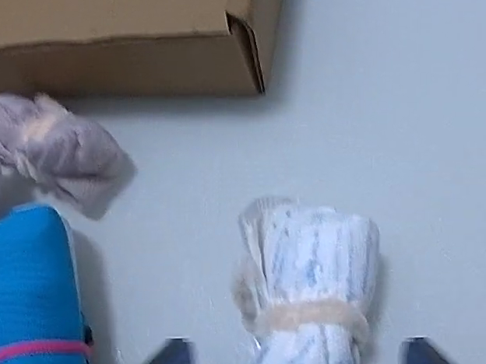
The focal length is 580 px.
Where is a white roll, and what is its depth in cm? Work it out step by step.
Location: (307, 349)
Edges: (252, 340), (369, 350)
Apparent size = √((369 - 252)² + (350 - 340)²) = 117 px
True size ≈ 3.2 cm
Depth = focal length × true size / apparent size = 580 × 3.2 / 117 = 15.9 cm
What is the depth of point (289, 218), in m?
0.163
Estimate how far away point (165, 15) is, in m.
0.239
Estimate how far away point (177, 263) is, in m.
0.205
